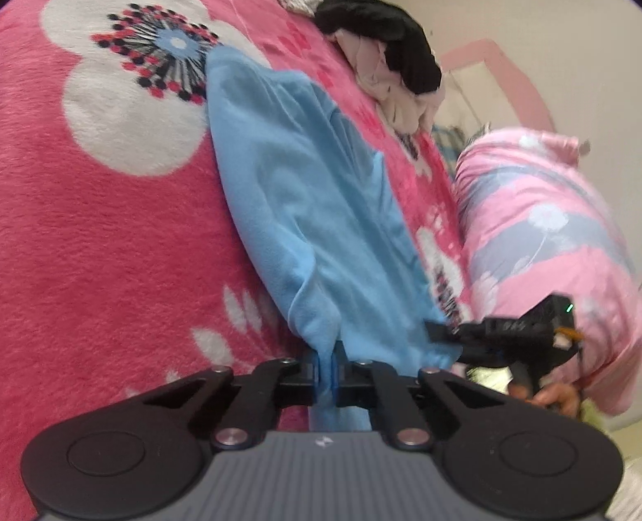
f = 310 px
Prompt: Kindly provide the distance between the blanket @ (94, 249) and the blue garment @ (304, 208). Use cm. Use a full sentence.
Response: The Euclidean distance from the blanket @ (94, 249) to the blue garment @ (304, 208) measures 13.9 cm.

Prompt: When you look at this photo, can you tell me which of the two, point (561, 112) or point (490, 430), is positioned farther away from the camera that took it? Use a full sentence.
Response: In this photo, of point (561, 112) and point (490, 430), the more distant one is point (561, 112).

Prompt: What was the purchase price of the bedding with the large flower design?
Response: The photo cannot show that.

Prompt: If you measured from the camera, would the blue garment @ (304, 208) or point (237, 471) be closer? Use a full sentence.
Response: Of the blue garment @ (304, 208) and point (237, 471), the shallower in depth is point (237, 471).

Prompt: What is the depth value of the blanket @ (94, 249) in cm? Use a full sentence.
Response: Looking through the camera, the blanket @ (94, 249) is about 10.0 cm away.

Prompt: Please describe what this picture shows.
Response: A black and grey gripper is at a light blue piece of fabric lying on a pink floral cover, while a second black device is held by a hand on the right and other bundled fabrics lie in the background.

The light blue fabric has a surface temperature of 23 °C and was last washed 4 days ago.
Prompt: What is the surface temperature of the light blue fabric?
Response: The surface temperature of the light blue fabric is 23 °C.

